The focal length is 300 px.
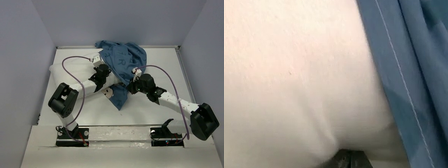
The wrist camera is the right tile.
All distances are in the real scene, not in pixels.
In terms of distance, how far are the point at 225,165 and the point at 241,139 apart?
0.041 feet

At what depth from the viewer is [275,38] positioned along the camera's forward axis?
12.2 centimetres

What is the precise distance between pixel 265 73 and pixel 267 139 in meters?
0.026

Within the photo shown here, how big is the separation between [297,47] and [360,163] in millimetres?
54

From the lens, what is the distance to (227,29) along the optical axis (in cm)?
11.7

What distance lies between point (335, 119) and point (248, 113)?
0.118 ft

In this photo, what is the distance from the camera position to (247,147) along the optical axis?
11.6 cm

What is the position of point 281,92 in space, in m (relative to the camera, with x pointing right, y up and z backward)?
(-0.021, -0.004, -0.117)

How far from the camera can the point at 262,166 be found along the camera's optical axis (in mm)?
120

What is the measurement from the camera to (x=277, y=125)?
11.7cm

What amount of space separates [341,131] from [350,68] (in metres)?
0.028

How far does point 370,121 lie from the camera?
132 millimetres

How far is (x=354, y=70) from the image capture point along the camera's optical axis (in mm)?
128

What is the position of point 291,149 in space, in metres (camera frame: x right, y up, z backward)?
(-0.018, -0.027, -0.121)

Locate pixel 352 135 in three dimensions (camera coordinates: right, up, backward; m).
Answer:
(0.008, -0.024, -0.134)

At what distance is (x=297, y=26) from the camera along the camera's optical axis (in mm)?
126

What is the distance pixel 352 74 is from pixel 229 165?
0.062 m

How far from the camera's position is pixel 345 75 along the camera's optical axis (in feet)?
0.417
